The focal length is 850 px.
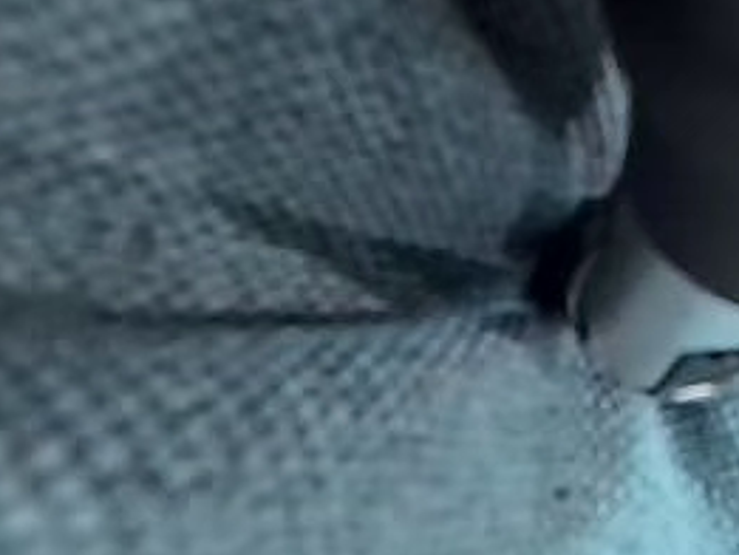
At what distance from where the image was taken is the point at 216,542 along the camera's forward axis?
0.072 m

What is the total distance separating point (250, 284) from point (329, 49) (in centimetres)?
2.4

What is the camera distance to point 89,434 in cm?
6.9

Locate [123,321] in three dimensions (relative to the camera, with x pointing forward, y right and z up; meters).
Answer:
(0.076, -0.019, -0.003)

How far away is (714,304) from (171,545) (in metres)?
0.053

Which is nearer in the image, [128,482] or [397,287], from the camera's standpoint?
[128,482]

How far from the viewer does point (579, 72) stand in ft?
0.339

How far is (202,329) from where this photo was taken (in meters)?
0.079

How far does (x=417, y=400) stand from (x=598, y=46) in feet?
0.164

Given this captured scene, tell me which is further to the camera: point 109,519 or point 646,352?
point 646,352

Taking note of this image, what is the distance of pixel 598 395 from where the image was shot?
106 millimetres

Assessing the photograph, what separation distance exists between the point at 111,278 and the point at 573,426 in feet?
0.181

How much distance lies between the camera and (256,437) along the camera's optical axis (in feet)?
0.254

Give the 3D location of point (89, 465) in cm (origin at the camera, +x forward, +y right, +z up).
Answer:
(6.8, -1.9, -1.3)

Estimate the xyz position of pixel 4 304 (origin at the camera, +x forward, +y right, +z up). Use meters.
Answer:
(0.072, -0.026, -0.002)

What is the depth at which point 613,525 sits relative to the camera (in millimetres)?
104

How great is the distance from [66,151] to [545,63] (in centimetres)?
5.3

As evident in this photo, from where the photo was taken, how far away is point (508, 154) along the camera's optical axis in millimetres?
99

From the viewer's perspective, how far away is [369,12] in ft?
0.283
